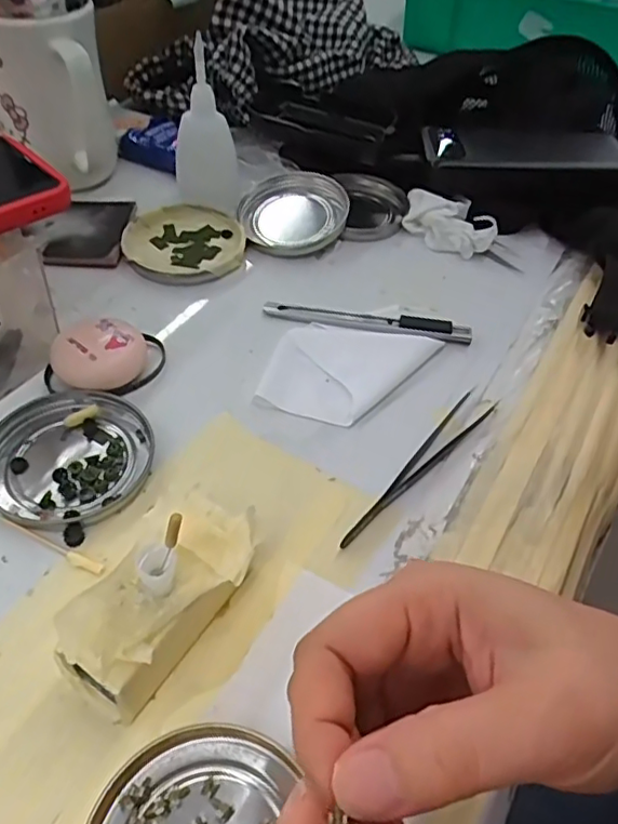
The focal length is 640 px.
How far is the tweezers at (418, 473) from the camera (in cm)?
32.0
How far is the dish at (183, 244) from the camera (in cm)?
43.0
